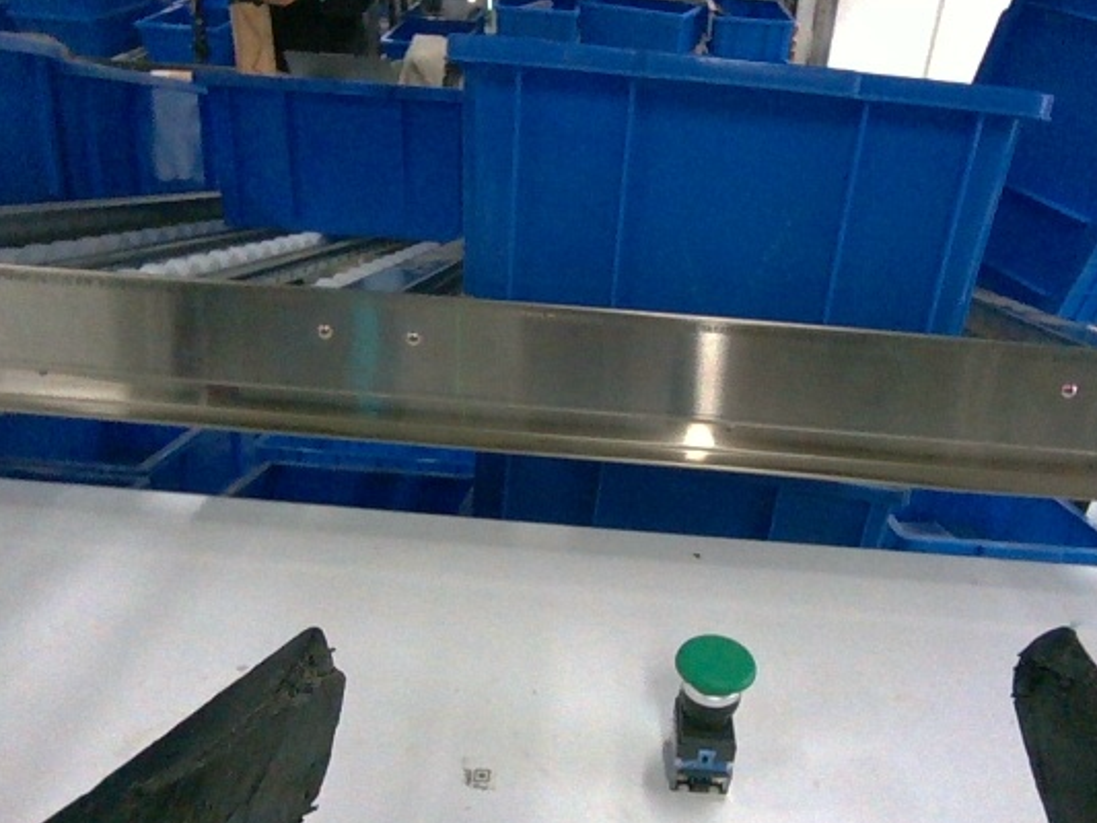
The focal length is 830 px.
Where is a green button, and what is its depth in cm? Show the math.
Pixel: (717, 663)
Edges: (691, 640), (740, 690)
Size in the image = √((740 - 691)² + (690 - 640)²) = 70 px
Actual size ≈ 3.3 cm
Distance from the camera = focal length × actual size / size in the image = 830 × 3.3 / 70 = 39.1 cm
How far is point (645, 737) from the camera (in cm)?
44.1
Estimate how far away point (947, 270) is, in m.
0.504
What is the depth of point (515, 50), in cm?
46.0
